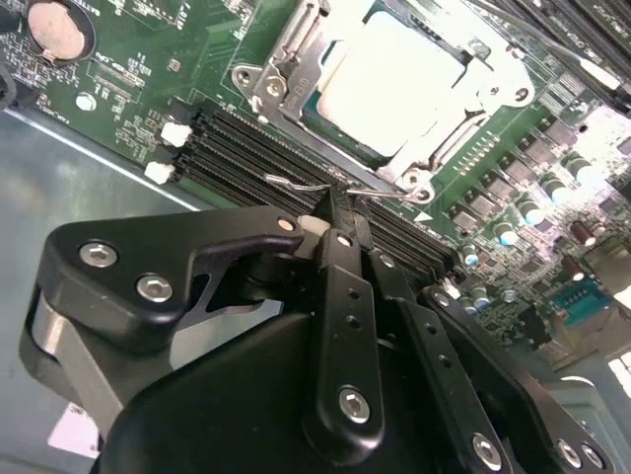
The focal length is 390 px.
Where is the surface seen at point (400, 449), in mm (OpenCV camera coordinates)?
(15, 36, 66)

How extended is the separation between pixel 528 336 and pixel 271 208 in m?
0.176

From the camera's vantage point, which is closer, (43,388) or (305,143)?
(43,388)

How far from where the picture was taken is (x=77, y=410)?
0.105m

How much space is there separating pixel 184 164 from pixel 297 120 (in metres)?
0.051

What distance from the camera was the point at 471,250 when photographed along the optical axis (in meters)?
0.193

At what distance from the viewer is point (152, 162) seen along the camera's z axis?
6.36 inches

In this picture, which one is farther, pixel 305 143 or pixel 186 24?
pixel 305 143

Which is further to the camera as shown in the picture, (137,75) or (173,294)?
(137,75)

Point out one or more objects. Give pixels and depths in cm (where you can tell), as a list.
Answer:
- thin wire locking lever (280, 180)
- cpu cover (281, 64): 14.6 cm

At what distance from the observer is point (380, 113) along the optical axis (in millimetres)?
152

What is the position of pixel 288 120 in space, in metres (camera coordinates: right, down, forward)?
(-0.010, -0.047, 0.162)

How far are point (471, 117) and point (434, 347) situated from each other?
0.105 metres

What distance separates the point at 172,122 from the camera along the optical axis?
151mm

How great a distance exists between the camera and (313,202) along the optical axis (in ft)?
0.603

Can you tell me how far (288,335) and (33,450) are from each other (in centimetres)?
7.2

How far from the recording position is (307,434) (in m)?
0.061

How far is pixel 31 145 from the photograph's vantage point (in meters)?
0.157
